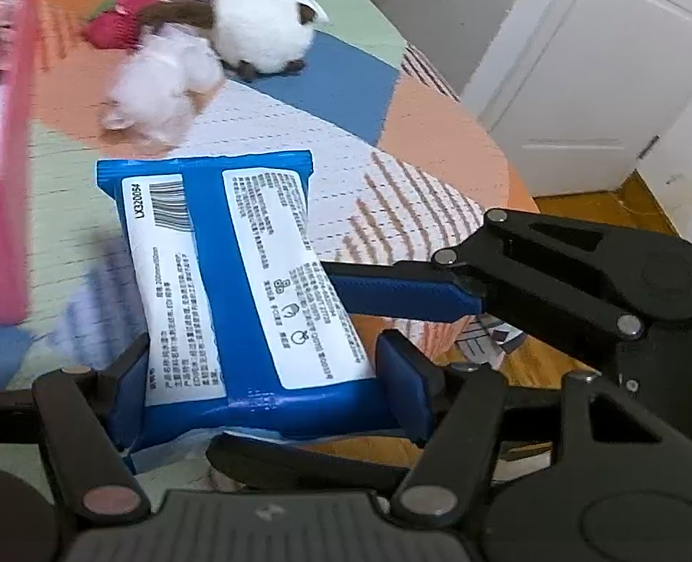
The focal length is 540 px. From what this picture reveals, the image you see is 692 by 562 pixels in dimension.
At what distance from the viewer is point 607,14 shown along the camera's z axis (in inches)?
36.01

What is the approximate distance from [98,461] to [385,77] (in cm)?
43.5

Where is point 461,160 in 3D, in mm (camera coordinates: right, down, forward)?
(95, -96, 424)

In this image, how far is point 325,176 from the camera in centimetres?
35.7

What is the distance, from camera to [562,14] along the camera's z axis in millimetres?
878

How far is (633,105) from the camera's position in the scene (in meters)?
1.268

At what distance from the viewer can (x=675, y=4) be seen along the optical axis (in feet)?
3.139

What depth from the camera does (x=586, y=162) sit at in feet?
4.726

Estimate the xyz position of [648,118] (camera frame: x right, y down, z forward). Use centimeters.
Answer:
(91.3, -44.2, 136.3)

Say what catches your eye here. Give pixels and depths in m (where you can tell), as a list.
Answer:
- red plush (119,17): 0.327 m
- patchwork cloth (332,111): 0.396 m
- white plush (260,29): 0.348 m
- white mesh puff (166,90)

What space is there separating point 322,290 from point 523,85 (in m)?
1.030

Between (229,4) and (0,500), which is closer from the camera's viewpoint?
(0,500)

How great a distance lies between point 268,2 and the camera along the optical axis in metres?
0.346

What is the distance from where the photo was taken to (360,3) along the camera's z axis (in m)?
0.517

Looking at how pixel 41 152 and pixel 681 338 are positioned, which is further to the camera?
pixel 41 152

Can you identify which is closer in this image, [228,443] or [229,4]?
[228,443]

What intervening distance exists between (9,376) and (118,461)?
0.192 m

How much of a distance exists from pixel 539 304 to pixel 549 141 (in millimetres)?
1247
